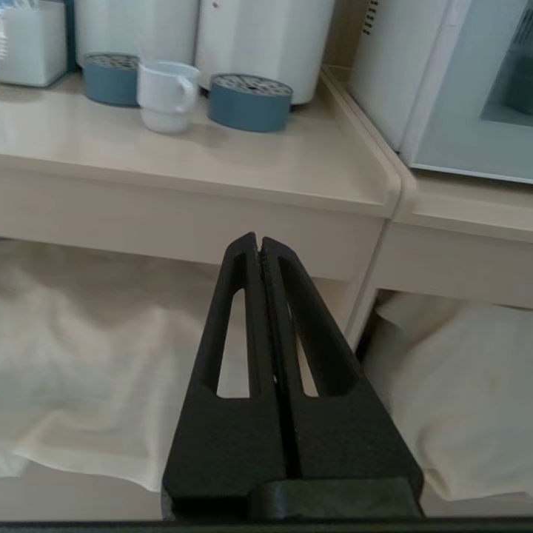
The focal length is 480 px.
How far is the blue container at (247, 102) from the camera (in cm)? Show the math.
Real size: about 11.3 cm
Opposite edges: (209, 97), (289, 108)
Size in pixels = sqrt((289 - 209)^2 + (108 - 97)^2) = 81 px
Depth = focal length * real size / size in pixels = 480 * 11.3 / 81 = 67.0 cm
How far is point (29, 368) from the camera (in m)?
0.781
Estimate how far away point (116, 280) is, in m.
0.811
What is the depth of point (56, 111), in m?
0.633
